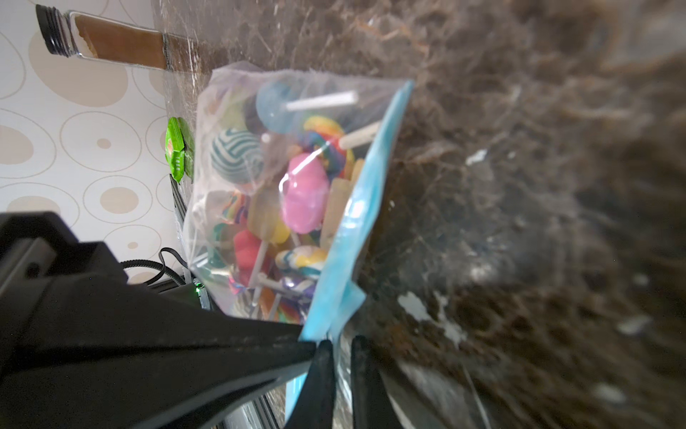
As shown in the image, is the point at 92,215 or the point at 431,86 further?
the point at 92,215

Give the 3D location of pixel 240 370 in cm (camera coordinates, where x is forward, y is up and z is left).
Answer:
(7.5, -4.6, 3.2)

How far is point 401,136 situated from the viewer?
66mm

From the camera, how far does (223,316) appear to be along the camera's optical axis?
84 millimetres

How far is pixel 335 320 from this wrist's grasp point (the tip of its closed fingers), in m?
0.013

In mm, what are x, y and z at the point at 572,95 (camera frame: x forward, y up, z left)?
(40, 18, -39)

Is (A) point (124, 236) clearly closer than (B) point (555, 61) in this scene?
No

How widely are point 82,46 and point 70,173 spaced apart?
0.274 metres

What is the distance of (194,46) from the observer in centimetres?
20.8

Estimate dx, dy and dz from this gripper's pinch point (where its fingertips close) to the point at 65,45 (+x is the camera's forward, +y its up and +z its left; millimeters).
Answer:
(165, 220, 301)

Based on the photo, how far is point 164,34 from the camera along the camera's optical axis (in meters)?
0.300

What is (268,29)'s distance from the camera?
0.110 m

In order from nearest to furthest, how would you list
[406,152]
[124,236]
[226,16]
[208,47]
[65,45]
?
[406,152], [226,16], [208,47], [65,45], [124,236]

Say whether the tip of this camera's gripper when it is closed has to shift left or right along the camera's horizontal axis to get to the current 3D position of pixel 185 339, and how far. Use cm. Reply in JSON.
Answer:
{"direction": "left", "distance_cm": 4.8}

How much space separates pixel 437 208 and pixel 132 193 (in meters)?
0.635

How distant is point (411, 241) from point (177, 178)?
41.2 cm

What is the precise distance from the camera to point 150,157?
488mm

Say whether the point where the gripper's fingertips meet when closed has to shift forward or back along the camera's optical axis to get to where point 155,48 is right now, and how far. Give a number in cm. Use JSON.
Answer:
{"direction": "forward", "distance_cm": 20.6}

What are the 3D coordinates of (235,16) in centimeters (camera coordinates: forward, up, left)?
(13.4, 10.2, 5.9)

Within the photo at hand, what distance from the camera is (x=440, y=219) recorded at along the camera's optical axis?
6.2 centimetres

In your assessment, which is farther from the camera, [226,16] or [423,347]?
[226,16]

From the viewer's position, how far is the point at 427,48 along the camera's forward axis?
0.057 meters

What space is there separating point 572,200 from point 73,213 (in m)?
0.689

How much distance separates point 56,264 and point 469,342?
0.142 meters

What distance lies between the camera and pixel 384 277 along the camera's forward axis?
8.1 centimetres

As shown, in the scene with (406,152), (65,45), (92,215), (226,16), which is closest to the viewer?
(406,152)

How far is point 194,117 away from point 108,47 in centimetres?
13.9
